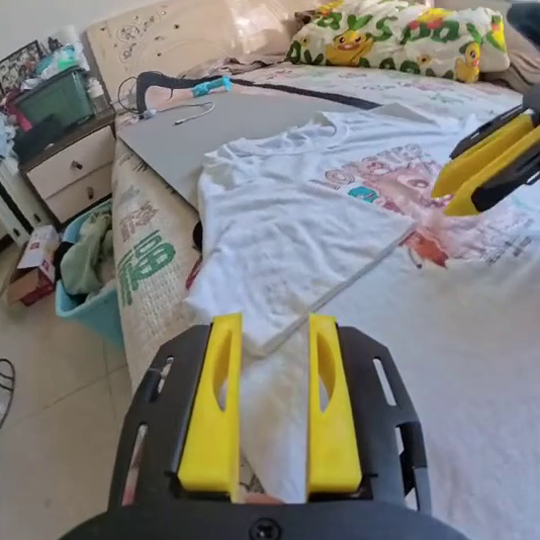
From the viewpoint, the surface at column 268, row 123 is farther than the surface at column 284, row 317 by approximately 43.4 cm.
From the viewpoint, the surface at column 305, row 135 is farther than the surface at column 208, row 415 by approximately 49.8 cm.
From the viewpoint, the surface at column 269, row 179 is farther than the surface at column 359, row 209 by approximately 9.4 cm.
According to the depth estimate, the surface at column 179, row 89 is 136.8 cm from the camera.
